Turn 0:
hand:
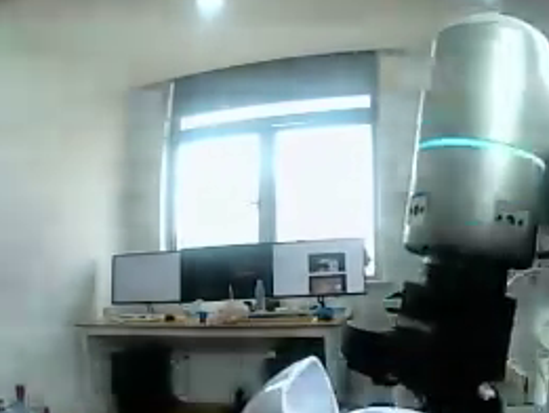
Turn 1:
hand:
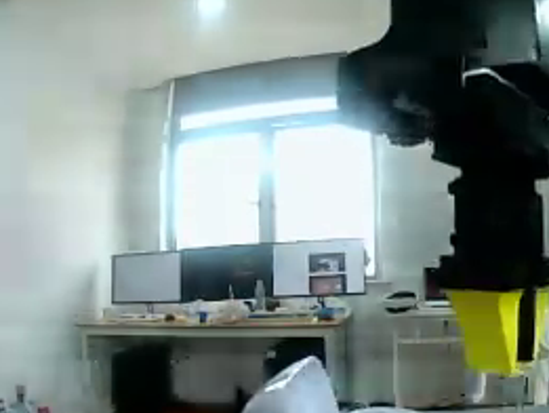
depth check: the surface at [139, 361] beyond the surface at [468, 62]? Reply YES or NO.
YES
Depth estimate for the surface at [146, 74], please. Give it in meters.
3.31 m
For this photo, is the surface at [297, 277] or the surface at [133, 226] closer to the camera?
the surface at [297, 277]
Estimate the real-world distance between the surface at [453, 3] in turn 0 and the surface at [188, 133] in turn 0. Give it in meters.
2.15 m
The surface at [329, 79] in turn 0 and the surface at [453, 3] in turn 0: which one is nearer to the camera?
the surface at [453, 3] in turn 0
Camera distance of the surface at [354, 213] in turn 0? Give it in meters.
3.01 m
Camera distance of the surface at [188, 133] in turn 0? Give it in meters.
3.50 m
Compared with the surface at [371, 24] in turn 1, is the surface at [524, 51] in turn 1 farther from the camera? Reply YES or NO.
NO
